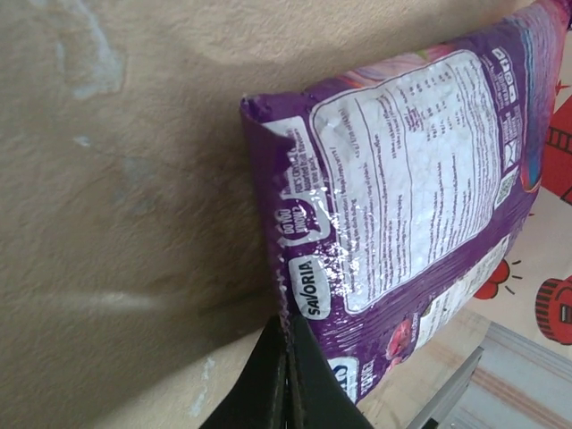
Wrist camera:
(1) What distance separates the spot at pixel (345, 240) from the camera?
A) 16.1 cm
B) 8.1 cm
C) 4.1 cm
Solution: B) 8.1 cm
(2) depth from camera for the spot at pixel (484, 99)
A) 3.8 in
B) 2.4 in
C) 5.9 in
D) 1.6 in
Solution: A) 3.8 in
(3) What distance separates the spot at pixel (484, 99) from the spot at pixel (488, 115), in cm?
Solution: 0.5 cm
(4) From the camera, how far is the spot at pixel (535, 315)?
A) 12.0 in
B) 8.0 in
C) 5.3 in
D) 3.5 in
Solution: B) 8.0 in
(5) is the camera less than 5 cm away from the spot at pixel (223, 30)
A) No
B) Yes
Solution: A) No
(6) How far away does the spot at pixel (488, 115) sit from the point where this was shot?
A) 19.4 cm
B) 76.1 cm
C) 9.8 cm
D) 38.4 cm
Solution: C) 9.8 cm
